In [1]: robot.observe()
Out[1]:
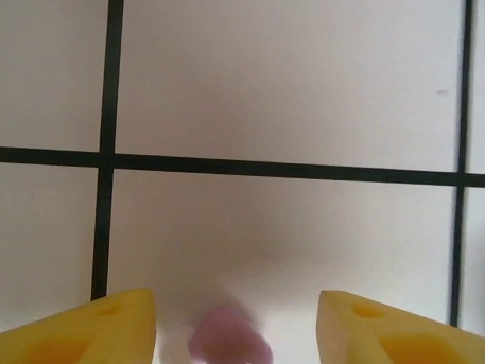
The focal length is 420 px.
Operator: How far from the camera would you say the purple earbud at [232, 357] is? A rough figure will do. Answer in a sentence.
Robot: The distance from the camera to the purple earbud at [232, 357] is 0.11 m.
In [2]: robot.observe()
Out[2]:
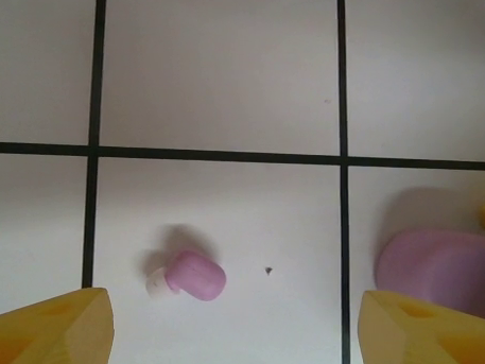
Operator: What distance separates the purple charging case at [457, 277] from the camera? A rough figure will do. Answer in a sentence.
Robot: From where the picture was taken, the purple charging case at [457, 277] is about 0.15 m away.
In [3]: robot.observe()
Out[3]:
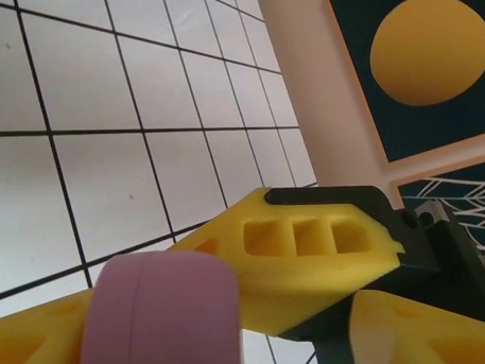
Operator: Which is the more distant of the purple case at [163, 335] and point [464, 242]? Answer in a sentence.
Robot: For the purple case at [163, 335] versus point [464, 242], the deeper object is point [464, 242].
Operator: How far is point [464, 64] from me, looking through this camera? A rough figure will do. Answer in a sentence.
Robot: The camera is separated from point [464, 64] by 0.66 m.
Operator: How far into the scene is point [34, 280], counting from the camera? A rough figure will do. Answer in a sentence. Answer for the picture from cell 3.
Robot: Relative to the camera, point [34, 280] sits at a depth of 0.26 m.
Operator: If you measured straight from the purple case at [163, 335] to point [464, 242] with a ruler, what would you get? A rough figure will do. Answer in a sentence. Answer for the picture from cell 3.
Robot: The segment joining the purple case at [163, 335] and point [464, 242] has a length of 0.10 m.
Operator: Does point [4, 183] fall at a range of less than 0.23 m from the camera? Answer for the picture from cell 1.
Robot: yep
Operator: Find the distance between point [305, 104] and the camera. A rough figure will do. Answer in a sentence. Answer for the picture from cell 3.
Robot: Point [305, 104] sits 0.78 m from the camera.
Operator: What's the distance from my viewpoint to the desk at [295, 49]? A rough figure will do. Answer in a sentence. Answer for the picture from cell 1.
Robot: The camera sees the desk at [295, 49] at a depth of 0.11 m.
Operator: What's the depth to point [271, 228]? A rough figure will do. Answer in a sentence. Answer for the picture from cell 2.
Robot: Point [271, 228] sits 0.17 m from the camera.
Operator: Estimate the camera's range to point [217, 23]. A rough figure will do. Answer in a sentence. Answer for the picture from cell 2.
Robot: From where the picture was taken, point [217, 23] is about 0.16 m away.
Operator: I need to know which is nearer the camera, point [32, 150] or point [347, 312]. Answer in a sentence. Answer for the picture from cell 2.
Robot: Between point [32, 150] and point [347, 312], the lens is nearest to point [32, 150].
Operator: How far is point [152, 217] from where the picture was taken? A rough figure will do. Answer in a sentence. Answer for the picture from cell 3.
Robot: Looking through the camera, point [152, 217] is about 0.37 m away.
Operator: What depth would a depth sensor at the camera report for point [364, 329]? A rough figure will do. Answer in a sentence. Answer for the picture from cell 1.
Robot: Point [364, 329] has a depth from the camera of 0.08 m.
